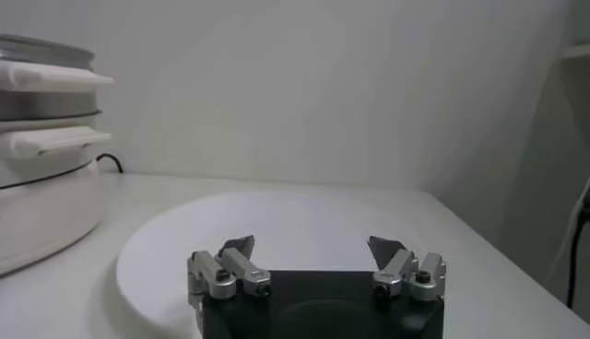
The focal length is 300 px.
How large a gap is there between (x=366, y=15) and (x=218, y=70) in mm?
295

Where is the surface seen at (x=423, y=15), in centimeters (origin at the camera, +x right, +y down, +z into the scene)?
(22.6, -28.1, 54.2)

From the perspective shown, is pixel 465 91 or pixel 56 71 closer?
pixel 56 71

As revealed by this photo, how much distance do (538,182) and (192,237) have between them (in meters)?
0.68

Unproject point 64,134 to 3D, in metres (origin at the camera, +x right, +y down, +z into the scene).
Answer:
(-0.229, -0.035, 0.294)

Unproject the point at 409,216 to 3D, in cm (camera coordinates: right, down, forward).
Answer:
(18.2, 7.4, 49.2)

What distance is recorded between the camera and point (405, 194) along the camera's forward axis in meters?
0.60

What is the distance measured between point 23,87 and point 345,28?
0.48 m

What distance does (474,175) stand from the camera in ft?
2.04

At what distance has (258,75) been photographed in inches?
22.86

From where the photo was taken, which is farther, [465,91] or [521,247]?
[521,247]

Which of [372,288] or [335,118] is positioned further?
[335,118]

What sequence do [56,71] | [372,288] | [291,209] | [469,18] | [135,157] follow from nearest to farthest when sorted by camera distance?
[372,288] < [56,71] < [291,209] < [469,18] < [135,157]

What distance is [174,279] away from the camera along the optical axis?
10.96 inches

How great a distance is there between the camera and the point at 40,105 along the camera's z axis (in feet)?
0.93

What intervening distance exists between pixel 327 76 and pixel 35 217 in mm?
480

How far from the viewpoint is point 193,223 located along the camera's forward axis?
379 millimetres

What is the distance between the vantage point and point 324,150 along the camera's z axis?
2.022ft

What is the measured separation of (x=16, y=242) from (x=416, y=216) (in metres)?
0.50

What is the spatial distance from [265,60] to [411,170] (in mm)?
367

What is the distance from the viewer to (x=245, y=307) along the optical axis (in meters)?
0.14

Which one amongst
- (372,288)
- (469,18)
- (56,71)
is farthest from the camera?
(469,18)

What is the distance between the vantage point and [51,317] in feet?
0.80
